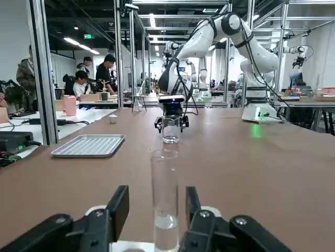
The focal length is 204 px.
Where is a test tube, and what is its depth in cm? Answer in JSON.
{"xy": [165, 200], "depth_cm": 12.5}
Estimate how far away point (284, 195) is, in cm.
41.9
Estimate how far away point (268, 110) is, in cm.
120.7
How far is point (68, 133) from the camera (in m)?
0.977
